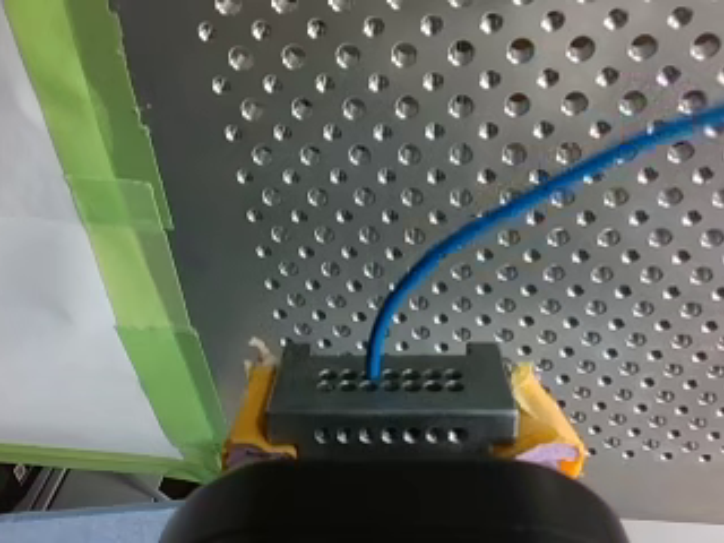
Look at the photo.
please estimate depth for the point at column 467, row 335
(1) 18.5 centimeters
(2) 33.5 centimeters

(2)

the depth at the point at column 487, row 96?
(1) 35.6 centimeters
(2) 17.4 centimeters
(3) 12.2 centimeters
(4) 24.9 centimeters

(4)

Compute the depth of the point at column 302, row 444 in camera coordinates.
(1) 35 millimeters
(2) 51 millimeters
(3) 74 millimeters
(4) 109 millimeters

(4)

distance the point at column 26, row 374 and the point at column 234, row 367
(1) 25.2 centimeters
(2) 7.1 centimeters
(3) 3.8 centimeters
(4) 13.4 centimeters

(4)

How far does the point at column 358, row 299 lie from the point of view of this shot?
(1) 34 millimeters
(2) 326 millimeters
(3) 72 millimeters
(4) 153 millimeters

(2)

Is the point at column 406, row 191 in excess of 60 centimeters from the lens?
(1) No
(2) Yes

(1)

